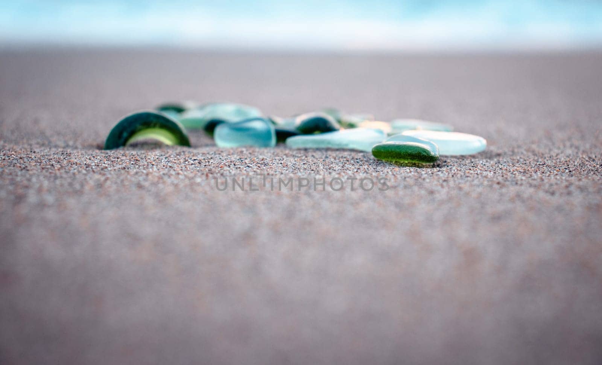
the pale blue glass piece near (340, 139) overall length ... 3.1 centimeters
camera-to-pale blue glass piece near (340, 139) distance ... 16.6 centimeters
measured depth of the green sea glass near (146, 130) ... 16.2 centimeters
